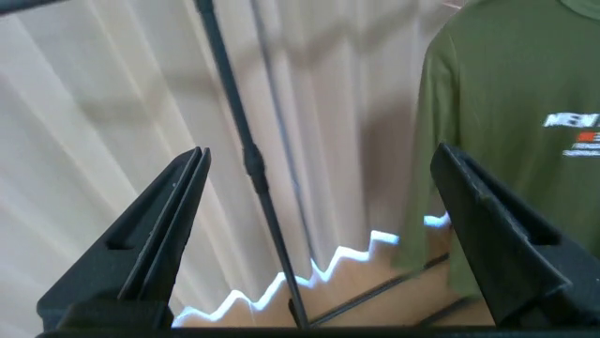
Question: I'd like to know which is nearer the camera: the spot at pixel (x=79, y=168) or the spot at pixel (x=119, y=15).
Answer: the spot at pixel (x=119, y=15)

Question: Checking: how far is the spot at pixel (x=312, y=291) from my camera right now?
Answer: 113.7 centimetres

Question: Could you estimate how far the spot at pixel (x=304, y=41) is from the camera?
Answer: 60.4 centimetres

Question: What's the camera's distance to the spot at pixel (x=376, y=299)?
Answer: 108.0 centimetres

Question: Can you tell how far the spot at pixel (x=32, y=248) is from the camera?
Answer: 69.1 centimetres

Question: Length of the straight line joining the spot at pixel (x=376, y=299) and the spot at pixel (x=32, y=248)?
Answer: 100.6 centimetres

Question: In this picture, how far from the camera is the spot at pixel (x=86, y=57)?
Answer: 49.9 centimetres

